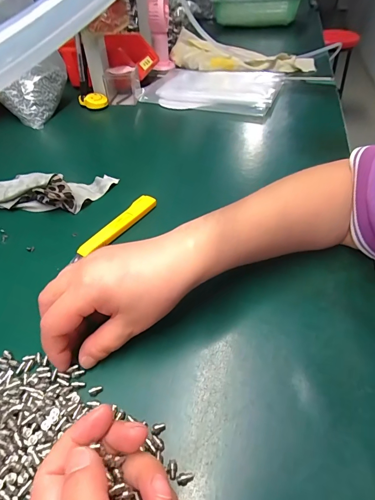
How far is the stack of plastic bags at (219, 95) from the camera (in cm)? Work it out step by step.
Edges: (142, 88), (276, 97)
Actual span: about 27.0 cm
Apparent span = sqrt((276 - 142)^2 + (97 - 88)^2) = 134 px
Focal length: about 320 px
Distance = focal length * actual span / apparent span = 320 * 27.0 / 134 = 64.5 cm
